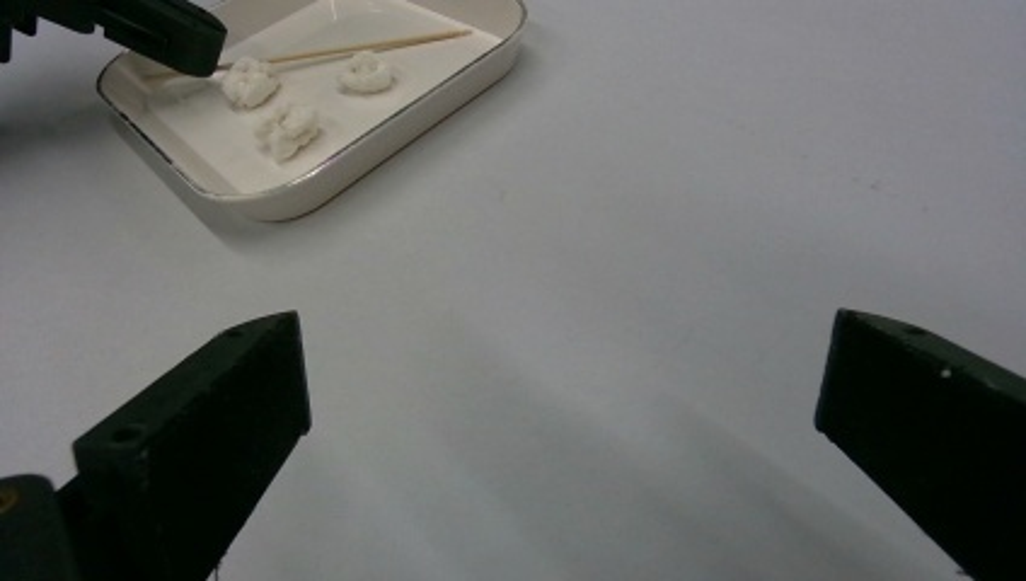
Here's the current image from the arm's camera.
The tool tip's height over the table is 29 mm.
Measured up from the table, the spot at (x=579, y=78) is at 0 mm.
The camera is 124 mm above the table.
